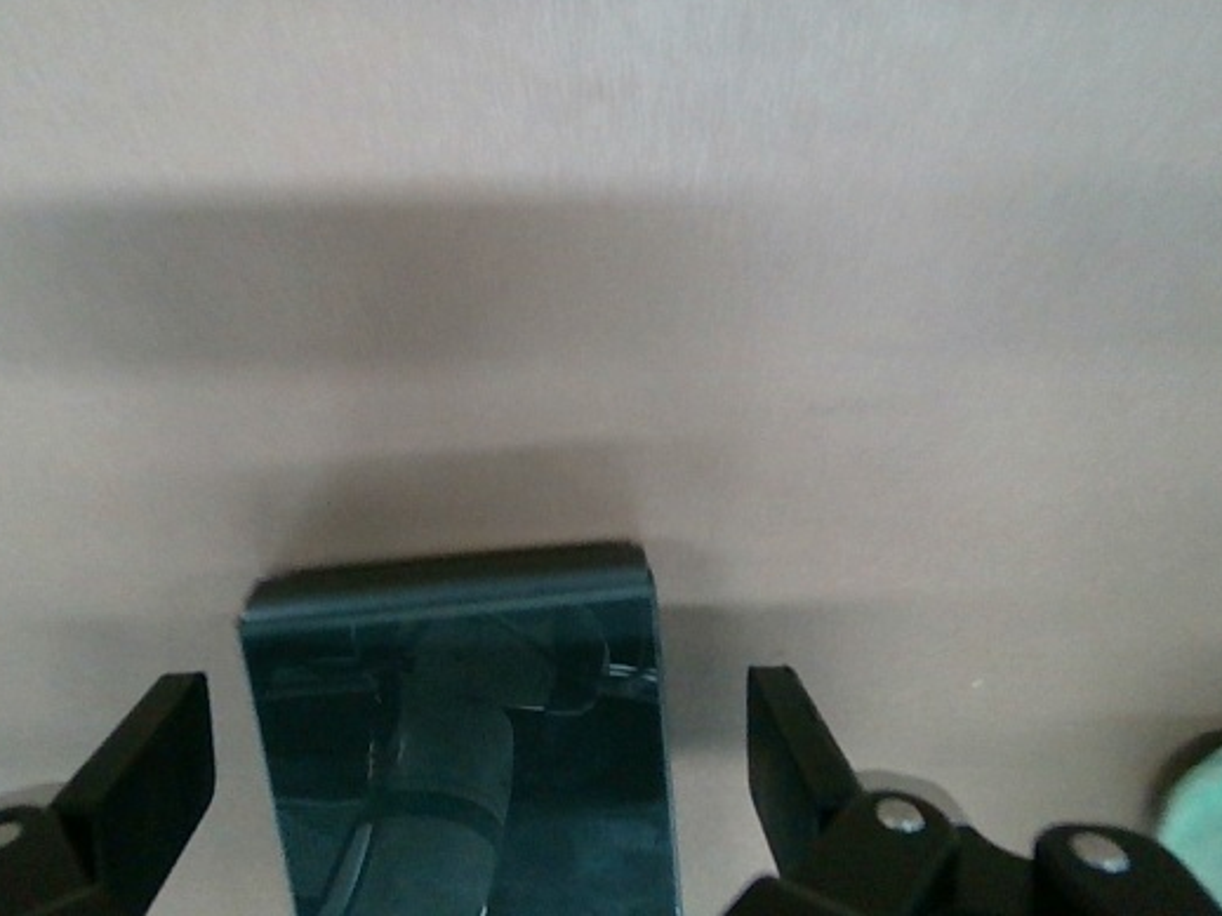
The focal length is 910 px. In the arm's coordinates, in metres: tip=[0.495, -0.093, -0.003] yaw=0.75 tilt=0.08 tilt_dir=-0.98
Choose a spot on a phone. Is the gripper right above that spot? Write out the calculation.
Phone: pixel (465, 752)
Spot straight below the gripper: (480, 686)
Offset right in the image ≈ -0.001 m
Offset up in the image ≈ -0.004 m
Image right, in the arm's axes = (cos(yaw), sin(yaw)) = (cos(0.75), sin(0.75)) = (0.732, 0.682)
Image up, in the arm's axes = (-sin(yaw), cos(yaw)) = (-0.682, 0.732)
Move = offset right × image right + offset up × image up = -0.001 × (0.732, 0.682) + (-0.004) × (-0.682, 0.732) = (0.002, -0.004) m
New position = tip + move = (0.495, -0.093) + (0.002, -0.004) = (0.497, -0.097) m
Length of the move = √(0.002² + (-0.004)²) = 0.004 m
Lined up (within 0.02 m)? 0.004 < 0.02, so yes
